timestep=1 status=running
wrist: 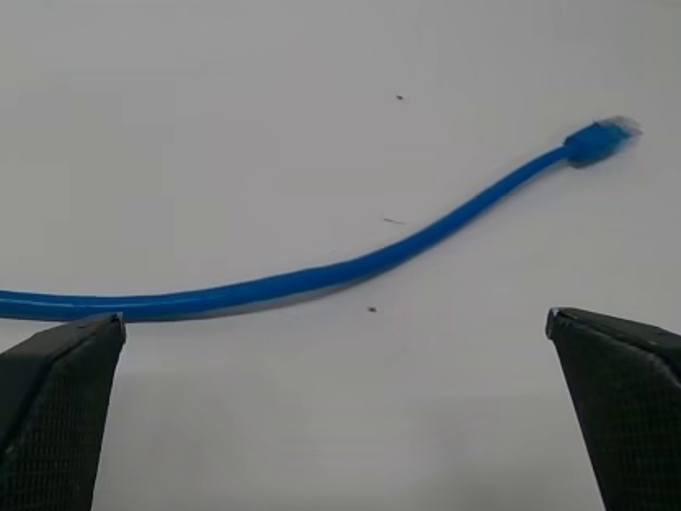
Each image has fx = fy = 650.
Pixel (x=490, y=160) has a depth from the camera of 0.210 meters.
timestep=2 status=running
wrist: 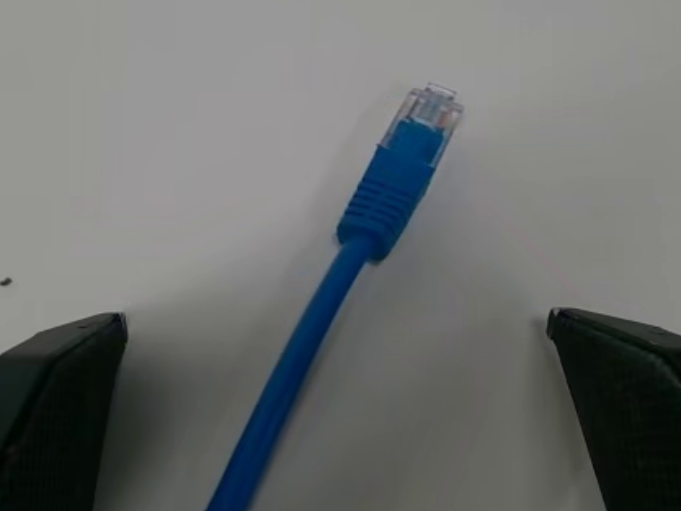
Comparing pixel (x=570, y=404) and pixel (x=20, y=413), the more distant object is pixel (x=570, y=404).
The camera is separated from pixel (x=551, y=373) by 0.107 meters.
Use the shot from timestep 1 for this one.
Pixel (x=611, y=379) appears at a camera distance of 0.087 meters.
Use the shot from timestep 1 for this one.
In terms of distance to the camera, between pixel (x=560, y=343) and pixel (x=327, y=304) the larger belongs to pixel (x=327, y=304).
